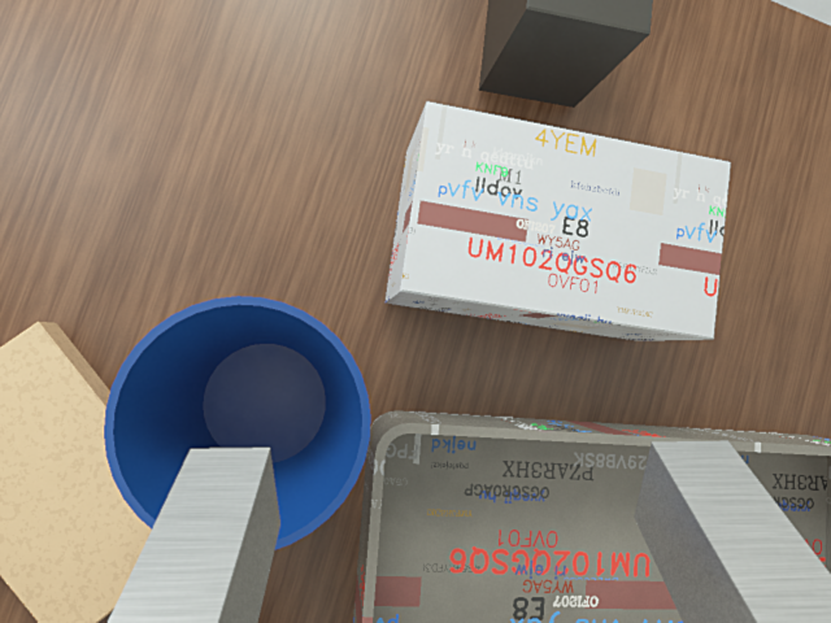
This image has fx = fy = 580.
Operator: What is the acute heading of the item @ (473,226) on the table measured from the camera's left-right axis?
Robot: about 8°
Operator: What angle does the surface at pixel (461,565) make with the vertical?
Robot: about 90°
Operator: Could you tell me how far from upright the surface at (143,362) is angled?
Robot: about 11°
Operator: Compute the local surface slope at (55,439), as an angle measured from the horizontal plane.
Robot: about 0°
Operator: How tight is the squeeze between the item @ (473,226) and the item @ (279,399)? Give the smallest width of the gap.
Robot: about 3.3 cm
